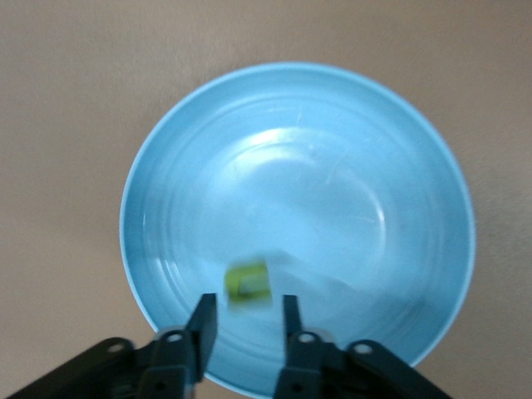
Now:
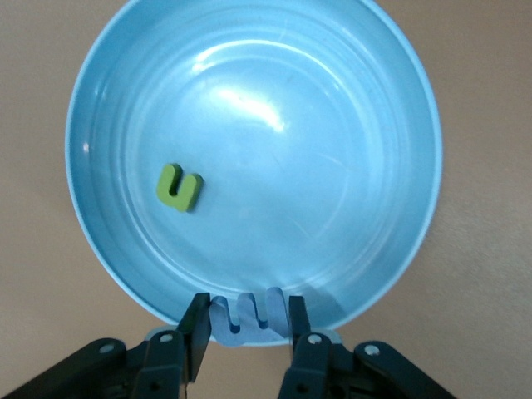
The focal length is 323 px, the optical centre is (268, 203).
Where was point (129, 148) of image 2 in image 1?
[176, 237]
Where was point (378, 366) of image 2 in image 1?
on the gripper
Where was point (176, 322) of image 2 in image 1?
[250, 391]
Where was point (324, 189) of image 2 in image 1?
[363, 246]
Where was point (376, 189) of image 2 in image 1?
[412, 241]
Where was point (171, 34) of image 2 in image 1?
[201, 134]
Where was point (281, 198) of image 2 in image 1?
[324, 260]
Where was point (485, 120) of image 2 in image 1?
[501, 163]
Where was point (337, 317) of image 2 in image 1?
hidden
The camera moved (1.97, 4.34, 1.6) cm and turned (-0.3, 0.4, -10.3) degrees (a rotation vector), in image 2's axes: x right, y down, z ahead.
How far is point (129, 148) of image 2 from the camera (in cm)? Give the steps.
Match in image 1: (176, 237)
Lens distortion: small
Without the rotation = (176, 237) rotated by (0.3, -0.4, 10.3) degrees = (169, 218)
Disparity in y = 218 - 148 = 70 px
Pixels from centre = 218 - 203 = 15 px
Depth = (focal length · move down - pixels from centre · move ahead) / disparity = (323 · 4.34 - 15 · 1.6) / 70 = (1401.82 - 24) / 70 = 1377.82 / 70 = 19.7 cm
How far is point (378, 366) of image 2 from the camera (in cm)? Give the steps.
Match in image 1: it moves with the camera, so can't triangulate
Estimated depth ≈ 10.0 cm
